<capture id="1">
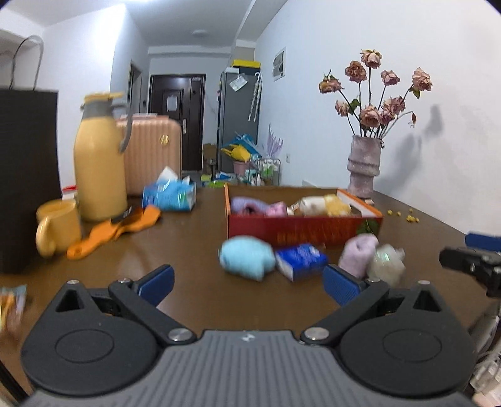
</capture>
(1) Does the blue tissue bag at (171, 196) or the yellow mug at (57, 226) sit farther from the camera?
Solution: the blue tissue bag
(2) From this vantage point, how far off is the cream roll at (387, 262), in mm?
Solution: about 294 millimeters
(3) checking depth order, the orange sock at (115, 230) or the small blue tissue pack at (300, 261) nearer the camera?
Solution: the small blue tissue pack
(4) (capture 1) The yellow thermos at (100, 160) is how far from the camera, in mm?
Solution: about 452 millimeters
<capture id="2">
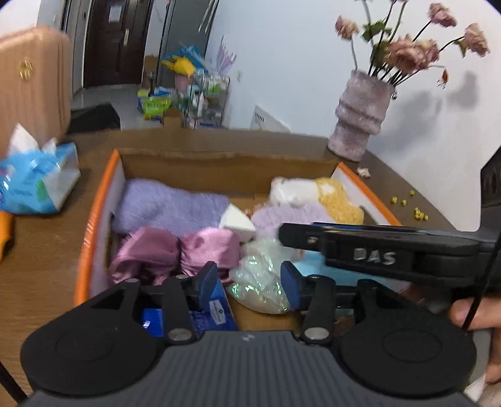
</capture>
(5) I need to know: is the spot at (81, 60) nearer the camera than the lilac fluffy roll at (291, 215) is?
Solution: no
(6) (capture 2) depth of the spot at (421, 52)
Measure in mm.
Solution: about 313 millimeters
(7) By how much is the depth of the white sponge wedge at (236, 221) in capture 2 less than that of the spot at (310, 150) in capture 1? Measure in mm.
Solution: 1462 millimeters
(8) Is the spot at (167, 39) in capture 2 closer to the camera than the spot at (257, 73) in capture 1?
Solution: yes
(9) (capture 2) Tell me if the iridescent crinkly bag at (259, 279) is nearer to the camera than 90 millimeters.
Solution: no
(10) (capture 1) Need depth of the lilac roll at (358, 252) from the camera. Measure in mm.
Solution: about 319 millimeters
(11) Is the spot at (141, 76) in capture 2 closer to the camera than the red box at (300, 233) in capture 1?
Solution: no
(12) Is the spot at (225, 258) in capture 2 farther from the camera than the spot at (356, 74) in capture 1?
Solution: no
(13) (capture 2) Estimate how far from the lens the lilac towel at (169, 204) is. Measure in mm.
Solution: about 231 millimeters
